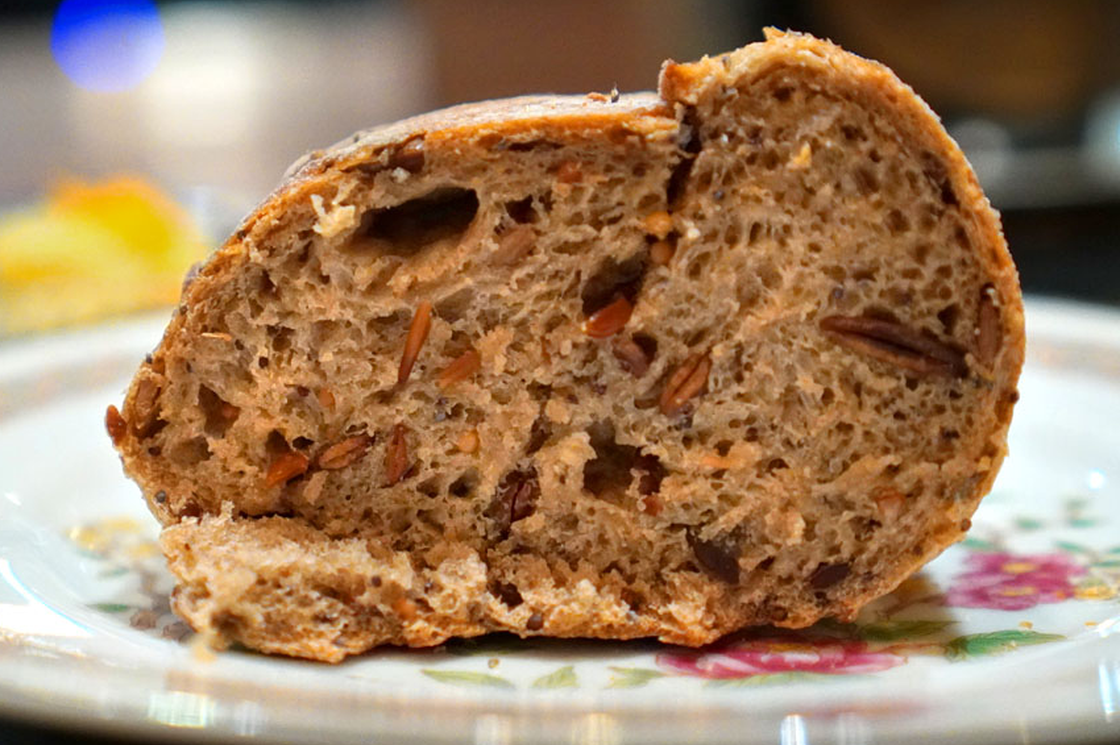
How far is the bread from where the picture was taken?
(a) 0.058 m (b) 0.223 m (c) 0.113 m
b
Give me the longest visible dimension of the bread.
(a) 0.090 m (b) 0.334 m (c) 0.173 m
a
